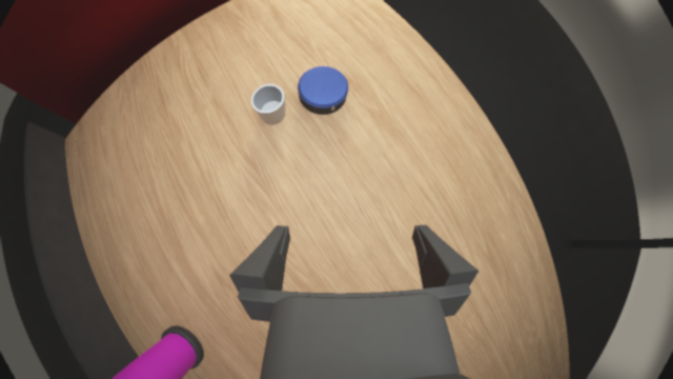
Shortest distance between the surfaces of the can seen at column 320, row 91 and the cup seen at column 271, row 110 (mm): 26
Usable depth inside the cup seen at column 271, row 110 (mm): 46
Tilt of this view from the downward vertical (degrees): 9
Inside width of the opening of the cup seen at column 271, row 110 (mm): 46
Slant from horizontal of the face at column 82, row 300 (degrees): 90
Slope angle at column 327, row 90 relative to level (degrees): 0
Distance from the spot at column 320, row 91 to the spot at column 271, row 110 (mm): 88
